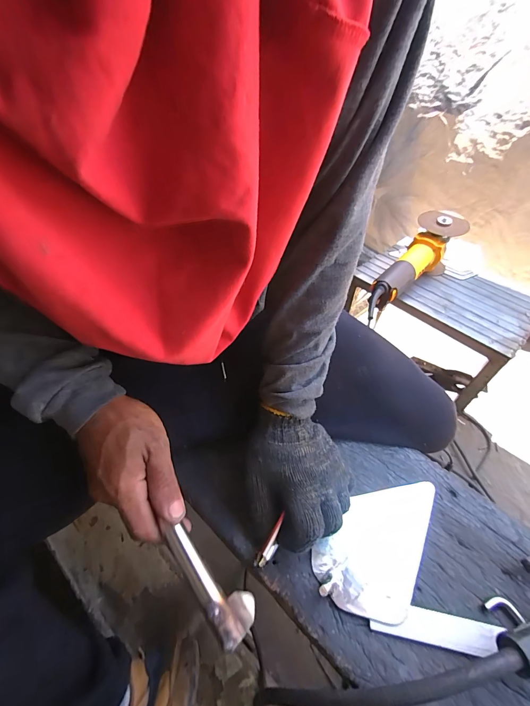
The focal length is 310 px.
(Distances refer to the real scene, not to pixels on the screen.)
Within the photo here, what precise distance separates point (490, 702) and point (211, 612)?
265 millimetres

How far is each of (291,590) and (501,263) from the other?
115.1cm

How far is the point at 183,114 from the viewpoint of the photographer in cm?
14.0

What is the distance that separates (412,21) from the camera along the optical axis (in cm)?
17.8

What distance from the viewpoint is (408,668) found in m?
0.282

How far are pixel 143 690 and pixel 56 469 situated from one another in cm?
32.3

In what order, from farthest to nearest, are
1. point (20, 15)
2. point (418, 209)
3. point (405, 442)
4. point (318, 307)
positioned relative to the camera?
1. point (418, 209)
2. point (405, 442)
3. point (318, 307)
4. point (20, 15)

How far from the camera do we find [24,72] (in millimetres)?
111

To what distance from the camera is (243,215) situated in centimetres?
16.9

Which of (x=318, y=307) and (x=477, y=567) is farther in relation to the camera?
(x=477, y=567)

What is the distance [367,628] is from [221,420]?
0.255 meters

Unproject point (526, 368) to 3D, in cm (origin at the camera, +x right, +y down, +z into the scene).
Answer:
(101.1, 6.1, 119.6)

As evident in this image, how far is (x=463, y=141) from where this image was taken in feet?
2.995

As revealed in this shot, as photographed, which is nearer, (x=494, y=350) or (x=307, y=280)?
(x=307, y=280)

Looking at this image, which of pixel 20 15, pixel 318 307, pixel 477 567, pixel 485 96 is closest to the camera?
pixel 20 15

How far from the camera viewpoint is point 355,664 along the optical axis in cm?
28.3

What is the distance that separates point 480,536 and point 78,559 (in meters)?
0.673

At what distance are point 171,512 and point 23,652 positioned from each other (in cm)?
30.6

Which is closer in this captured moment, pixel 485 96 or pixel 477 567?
pixel 477 567

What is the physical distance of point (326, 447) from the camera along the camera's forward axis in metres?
0.366

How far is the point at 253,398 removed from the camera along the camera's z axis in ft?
1.296

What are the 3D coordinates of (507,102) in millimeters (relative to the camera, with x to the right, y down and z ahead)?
(638, -659, 814)

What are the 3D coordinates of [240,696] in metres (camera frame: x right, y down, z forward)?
(-0.038, 0.523, 0.472)
